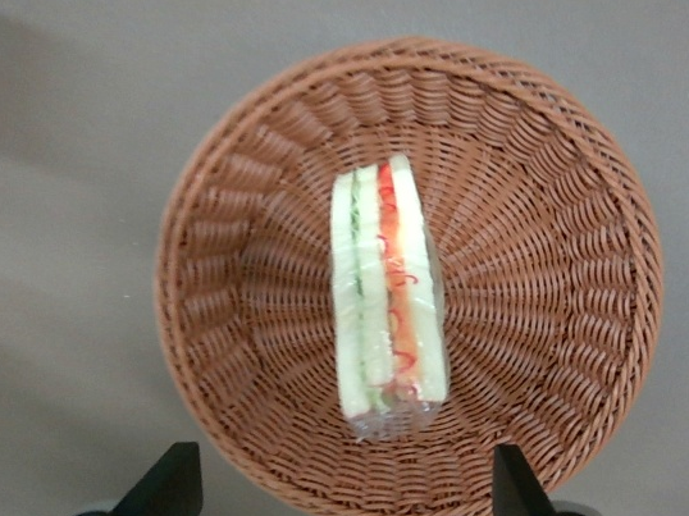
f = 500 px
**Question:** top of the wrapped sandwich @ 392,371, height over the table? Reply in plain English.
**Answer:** Its top is 5 inches up.

